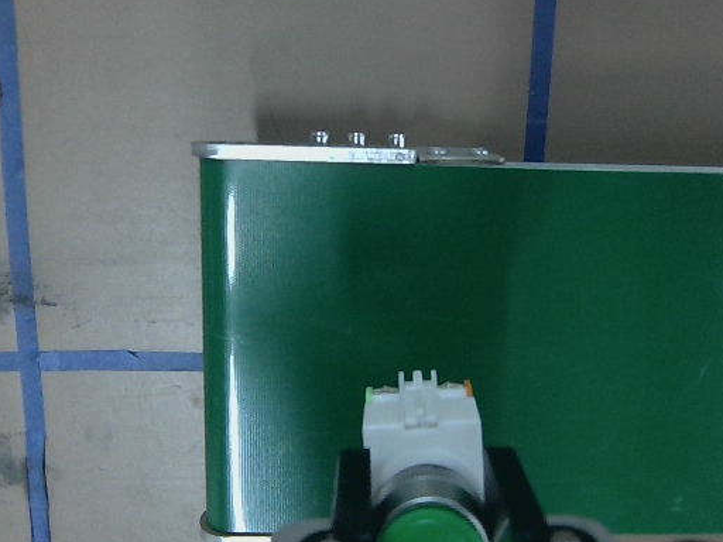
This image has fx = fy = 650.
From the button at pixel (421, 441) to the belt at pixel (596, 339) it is 12.2 cm.
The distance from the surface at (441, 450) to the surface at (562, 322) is 11.2 cm.
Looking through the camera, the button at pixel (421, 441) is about 15.8 cm away.
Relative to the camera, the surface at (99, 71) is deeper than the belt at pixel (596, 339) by 4.4 cm.
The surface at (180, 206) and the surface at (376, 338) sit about 12.2 cm from each other.
